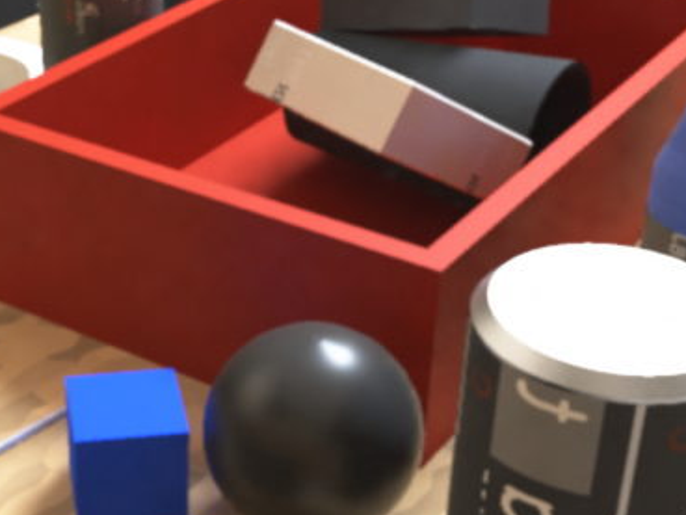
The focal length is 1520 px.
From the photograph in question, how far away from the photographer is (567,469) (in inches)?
13.74

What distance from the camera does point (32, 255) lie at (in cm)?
56.2

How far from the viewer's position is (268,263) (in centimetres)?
50.3

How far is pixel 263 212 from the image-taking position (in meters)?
0.497

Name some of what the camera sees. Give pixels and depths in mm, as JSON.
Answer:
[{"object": "can", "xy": [588, 495], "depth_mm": 351}, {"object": "ball", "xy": [313, 432], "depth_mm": 430}, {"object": "block", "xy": [127, 450], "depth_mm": 455}]

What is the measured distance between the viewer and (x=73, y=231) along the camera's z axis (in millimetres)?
545

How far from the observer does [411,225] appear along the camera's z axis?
64.9cm
